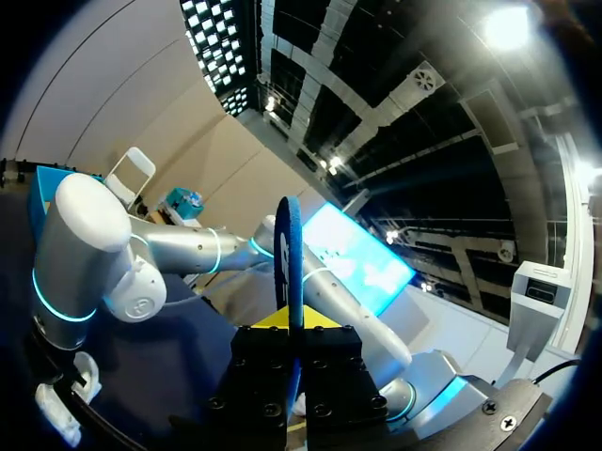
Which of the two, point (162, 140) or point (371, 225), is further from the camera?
point (371, 225)

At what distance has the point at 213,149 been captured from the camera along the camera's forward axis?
223.7 centimetres

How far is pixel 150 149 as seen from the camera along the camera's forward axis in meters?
1.800

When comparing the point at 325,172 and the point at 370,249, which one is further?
the point at 325,172

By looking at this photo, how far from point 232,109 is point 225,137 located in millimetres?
6342

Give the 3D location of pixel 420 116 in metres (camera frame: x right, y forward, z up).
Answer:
(2.855, 3.467, 2.664)

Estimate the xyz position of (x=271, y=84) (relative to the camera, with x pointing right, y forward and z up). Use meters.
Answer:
(-1.033, 5.866, 5.417)

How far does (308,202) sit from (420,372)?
6.394ft

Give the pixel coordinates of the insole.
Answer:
(289, 249)

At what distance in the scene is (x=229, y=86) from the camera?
5.708 metres

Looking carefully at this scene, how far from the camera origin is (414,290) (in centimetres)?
239.7

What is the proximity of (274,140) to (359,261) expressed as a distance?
7.767 meters

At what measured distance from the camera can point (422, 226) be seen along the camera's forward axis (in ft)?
19.861

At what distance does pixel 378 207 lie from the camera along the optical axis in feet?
23.792

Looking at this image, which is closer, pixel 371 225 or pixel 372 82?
pixel 372 82

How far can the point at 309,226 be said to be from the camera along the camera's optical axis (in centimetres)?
183.3

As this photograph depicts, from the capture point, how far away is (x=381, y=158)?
216.12 inches

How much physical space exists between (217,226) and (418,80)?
4.628m
